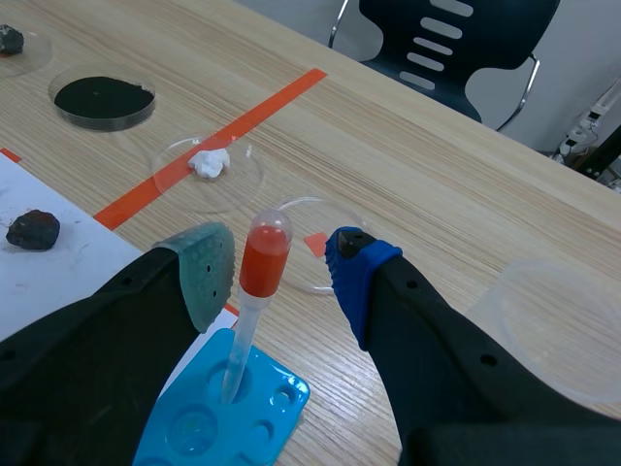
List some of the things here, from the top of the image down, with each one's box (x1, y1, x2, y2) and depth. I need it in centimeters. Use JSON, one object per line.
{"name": "black chair", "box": [359, 0, 560, 131], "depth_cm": 101.8}
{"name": "clear petri dish", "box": [0, 24, 52, 79], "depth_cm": 37.8}
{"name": "petri dish with black powder", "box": [49, 64, 155, 132], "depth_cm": 35.2}
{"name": "clear petri dish", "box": [150, 131, 264, 214], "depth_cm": 32.6}
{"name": "white crumpled material", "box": [188, 149, 231, 179], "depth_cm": 31.4}
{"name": "white paper sheet", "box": [0, 153, 237, 386], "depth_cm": 25.6}
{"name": "clear petri dish", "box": [277, 197, 371, 294], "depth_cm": 32.0}
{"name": "black rock", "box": [6, 210, 60, 250], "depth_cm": 24.4}
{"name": "pipette with red liquid", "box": [221, 210, 292, 403], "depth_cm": 9.5}
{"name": "red square piece", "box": [304, 232, 328, 258], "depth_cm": 30.5}
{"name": "clear plastic cup", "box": [467, 261, 621, 404], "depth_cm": 30.7}
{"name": "blue plastic tray", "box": [134, 329, 310, 466], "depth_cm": 14.7}

